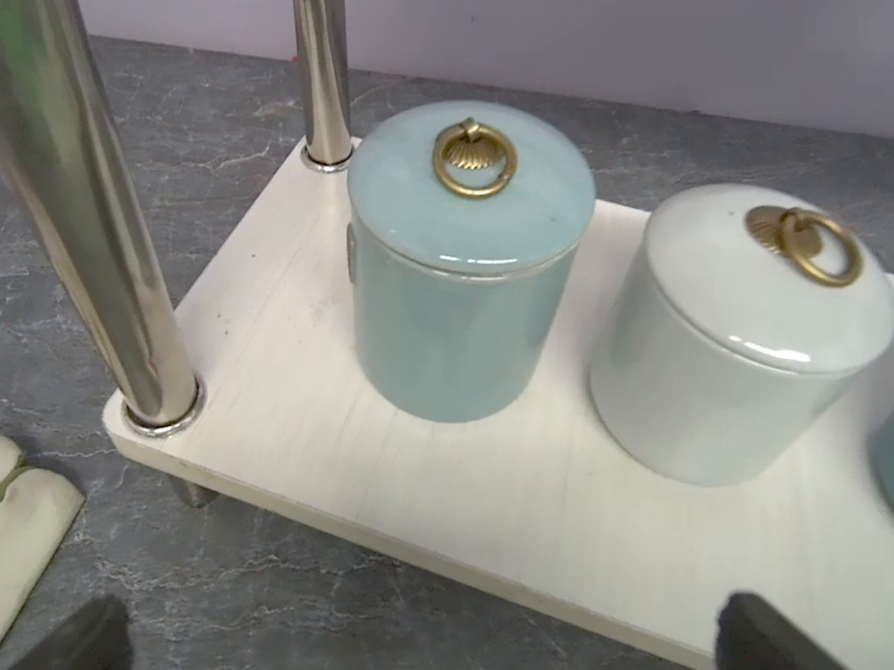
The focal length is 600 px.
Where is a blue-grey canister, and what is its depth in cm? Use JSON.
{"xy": [470, 181], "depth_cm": 18.1}
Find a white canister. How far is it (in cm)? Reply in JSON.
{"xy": [754, 307], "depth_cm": 17.1}
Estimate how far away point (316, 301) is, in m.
0.27
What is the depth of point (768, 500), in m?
0.22
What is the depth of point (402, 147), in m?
0.19
